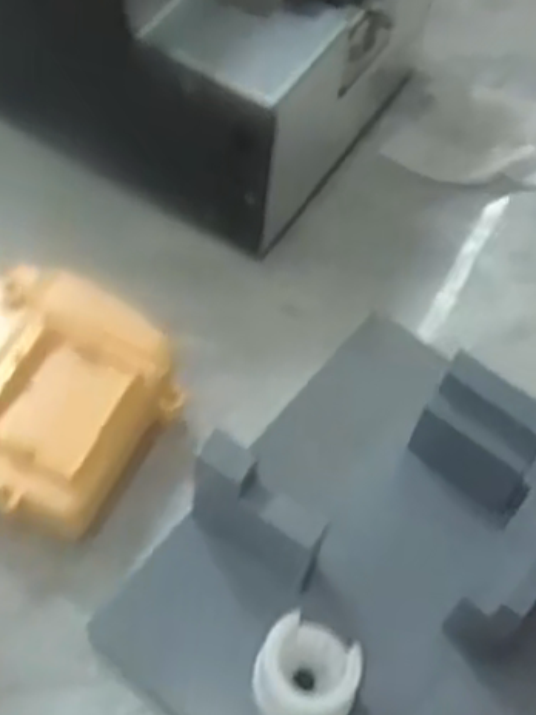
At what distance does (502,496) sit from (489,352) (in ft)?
0.212

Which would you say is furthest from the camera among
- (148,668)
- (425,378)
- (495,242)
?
(495,242)

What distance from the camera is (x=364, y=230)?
0.378 m

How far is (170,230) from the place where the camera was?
0.375m

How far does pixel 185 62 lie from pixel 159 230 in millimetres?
82

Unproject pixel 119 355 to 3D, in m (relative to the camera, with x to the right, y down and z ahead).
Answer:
(-0.045, -0.001, 0.313)

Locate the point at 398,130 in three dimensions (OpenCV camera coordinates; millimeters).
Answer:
(52, -90, 403)

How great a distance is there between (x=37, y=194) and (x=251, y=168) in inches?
3.80

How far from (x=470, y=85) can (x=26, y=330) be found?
0.216m

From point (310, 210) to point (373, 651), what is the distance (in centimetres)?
15.9

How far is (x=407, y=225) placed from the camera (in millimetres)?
381

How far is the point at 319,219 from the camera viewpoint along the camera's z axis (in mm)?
378

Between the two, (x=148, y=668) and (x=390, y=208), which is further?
(x=390, y=208)

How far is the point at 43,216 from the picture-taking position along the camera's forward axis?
1.240 ft

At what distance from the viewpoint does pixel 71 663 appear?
11.70 inches

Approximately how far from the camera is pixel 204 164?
0.336 m

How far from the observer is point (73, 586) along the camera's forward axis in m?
0.306

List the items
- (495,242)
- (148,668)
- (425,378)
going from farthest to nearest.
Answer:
(495,242), (425,378), (148,668)

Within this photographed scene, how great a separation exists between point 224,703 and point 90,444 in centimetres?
7.8

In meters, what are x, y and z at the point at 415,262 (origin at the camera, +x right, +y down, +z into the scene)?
(0.053, -0.035, 0.374)

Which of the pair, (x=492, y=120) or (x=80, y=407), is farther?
(x=492, y=120)

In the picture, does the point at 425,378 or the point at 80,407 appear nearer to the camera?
the point at 80,407

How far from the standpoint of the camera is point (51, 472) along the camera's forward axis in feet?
0.960
